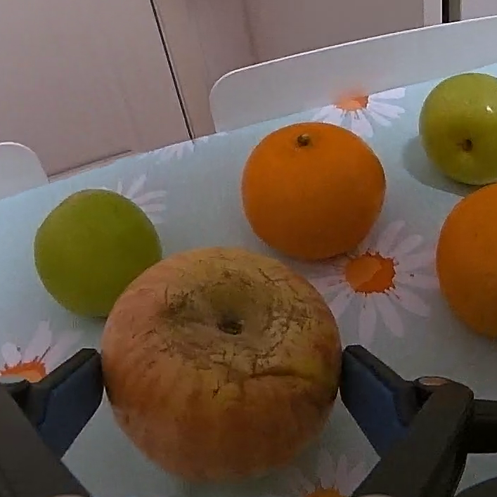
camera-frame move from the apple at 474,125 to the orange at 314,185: 7.5 cm left, 3.0 cm down and 1.0 cm back
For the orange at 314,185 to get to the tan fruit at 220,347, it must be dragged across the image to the left.
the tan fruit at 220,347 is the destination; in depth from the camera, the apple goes closer
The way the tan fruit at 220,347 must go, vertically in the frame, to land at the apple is up.
